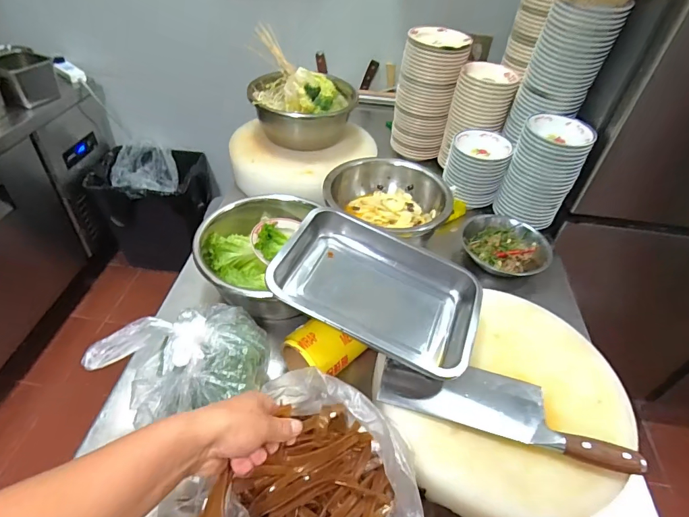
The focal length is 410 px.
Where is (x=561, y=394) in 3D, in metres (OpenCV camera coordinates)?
(0.317, 0.199, 0.603)

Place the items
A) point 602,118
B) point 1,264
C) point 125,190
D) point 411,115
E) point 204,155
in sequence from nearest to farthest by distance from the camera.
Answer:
point 602,118, point 411,115, point 1,264, point 125,190, point 204,155

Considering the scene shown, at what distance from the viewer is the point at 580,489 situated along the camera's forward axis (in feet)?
1.681

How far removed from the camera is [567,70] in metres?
0.755

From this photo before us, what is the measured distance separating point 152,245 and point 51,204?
330 mm

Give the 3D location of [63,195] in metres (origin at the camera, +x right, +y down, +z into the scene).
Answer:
(-0.921, -0.207, 1.348)

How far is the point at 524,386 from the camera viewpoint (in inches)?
23.16

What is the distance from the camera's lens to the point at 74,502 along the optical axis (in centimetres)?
25.8

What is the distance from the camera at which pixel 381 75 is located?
1.268 meters

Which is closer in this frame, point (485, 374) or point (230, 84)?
point (485, 374)

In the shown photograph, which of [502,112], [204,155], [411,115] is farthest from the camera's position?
[204,155]

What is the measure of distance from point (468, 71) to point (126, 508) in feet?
3.158

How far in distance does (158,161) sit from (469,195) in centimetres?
114.9

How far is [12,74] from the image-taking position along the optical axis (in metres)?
1.109

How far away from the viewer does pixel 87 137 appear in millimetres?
1391

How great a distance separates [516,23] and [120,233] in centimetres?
140.4

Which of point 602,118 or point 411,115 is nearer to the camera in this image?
point 602,118

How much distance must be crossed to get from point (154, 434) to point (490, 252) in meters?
0.707

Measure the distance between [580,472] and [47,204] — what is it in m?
1.522

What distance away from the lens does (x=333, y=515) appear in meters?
0.477

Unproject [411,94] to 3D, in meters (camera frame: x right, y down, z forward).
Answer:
(0.159, -0.385, 0.967)

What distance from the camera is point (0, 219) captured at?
1141 millimetres

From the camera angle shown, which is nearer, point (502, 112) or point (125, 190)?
point (502, 112)
